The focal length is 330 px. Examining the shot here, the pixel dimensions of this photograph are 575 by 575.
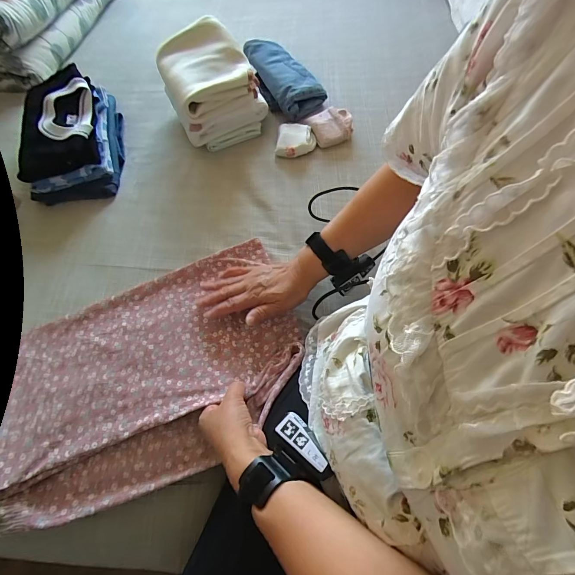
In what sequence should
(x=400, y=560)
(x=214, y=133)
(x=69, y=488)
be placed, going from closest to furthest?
1. (x=400, y=560)
2. (x=69, y=488)
3. (x=214, y=133)

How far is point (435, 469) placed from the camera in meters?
0.178

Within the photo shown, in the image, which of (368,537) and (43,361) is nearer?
(368,537)

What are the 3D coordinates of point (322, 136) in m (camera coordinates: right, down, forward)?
(0.070, -0.307, 0.675)

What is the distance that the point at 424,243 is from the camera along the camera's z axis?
19.2cm

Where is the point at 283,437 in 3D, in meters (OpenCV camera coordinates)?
(-0.004, 0.155, 0.342)

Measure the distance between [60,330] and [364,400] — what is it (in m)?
0.458

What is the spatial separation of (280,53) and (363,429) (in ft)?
2.635

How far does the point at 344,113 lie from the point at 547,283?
25.71 inches

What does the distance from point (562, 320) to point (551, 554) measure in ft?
0.314

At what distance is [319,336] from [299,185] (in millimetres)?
330

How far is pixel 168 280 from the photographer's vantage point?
1.754 ft

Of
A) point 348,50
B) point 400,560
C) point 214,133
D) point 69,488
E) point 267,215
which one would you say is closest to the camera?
point 400,560

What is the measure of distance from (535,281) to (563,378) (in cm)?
4.3

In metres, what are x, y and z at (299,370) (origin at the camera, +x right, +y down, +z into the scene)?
(0.016, 0.112, 0.445)

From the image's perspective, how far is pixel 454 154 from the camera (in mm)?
188

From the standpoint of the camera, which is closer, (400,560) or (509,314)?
(509,314)

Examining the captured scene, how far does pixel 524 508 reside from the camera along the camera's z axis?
0.475 ft

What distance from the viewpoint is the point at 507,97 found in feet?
0.558

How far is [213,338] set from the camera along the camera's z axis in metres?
0.498

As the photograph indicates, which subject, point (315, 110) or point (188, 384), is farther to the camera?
point (315, 110)

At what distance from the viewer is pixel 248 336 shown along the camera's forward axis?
505 mm

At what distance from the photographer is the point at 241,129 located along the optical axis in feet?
2.275
